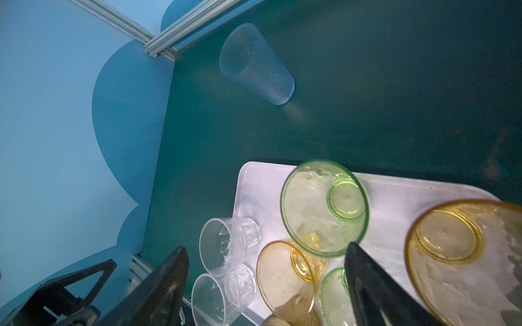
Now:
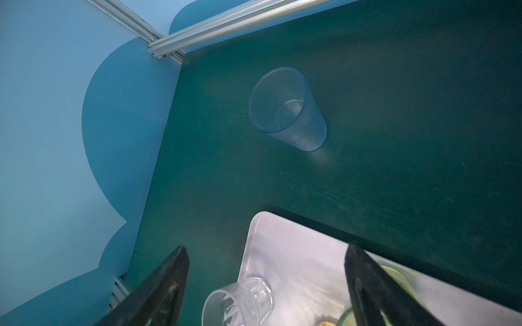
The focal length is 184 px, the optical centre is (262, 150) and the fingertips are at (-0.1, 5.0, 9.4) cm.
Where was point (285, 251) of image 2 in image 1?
[268, 190]
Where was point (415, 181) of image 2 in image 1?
[363, 106]
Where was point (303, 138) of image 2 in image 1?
[267, 84]
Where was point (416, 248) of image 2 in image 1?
[367, 158]
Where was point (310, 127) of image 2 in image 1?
[265, 64]
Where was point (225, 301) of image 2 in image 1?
[222, 236]
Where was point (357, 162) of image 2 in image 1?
[319, 103]
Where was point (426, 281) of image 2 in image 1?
[376, 181]
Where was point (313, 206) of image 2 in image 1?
[287, 148]
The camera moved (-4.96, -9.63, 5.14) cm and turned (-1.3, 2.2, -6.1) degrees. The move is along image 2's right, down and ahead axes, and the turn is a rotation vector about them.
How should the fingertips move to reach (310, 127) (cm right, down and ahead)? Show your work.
In image 1: (265, 64)
Lens distortion: small, but non-square pixels can throw off triangulation
Depth: about 24.9 cm
Right of the camera: about 6.4 cm
Down from the camera: about -2.9 cm
Offset = (right, down, depth) - fingertips = (6.4, -2.9, 24.9) - (-0.1, 5.0, 9.4) = (6.5, -7.9, 15.5) cm
Would closing now pinch that exact spot? no
